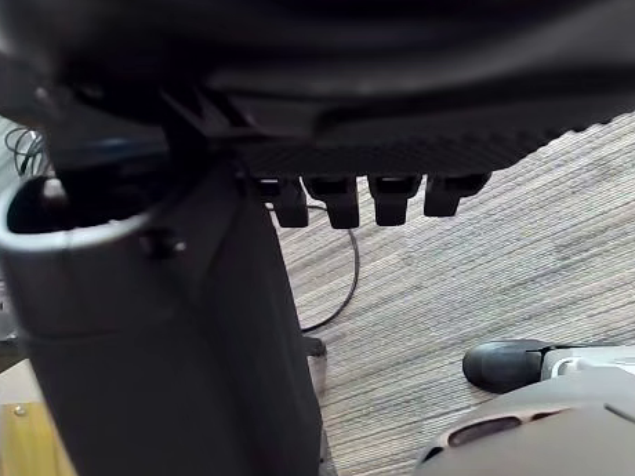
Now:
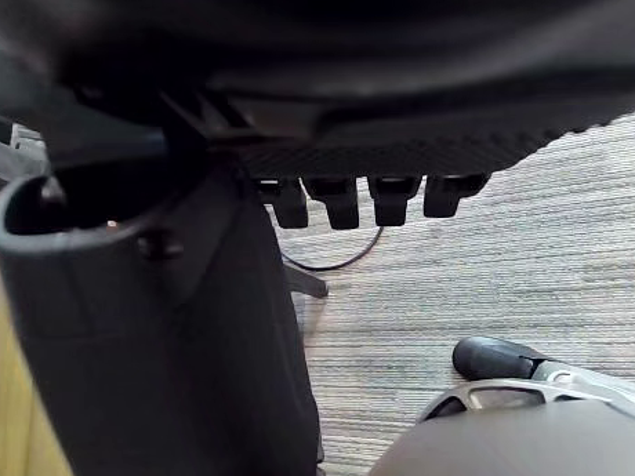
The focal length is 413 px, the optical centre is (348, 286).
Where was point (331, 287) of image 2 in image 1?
[328, 341]
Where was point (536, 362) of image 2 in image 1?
[542, 352]
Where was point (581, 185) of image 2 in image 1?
[526, 175]
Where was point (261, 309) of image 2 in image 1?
on the gripper
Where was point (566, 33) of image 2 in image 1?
on the gripper
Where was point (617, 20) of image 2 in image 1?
on the gripper
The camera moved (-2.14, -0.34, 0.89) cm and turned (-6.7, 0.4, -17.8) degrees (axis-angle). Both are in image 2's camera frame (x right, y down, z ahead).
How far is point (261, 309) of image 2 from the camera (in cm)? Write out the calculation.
Match in image 1: it moves with the camera, so can't triangulate
Depth ≈ 5.6 cm
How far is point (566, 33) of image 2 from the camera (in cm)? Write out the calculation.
Match in image 1: it moves with the camera, so can't triangulate
Depth ≈ 4.4 cm
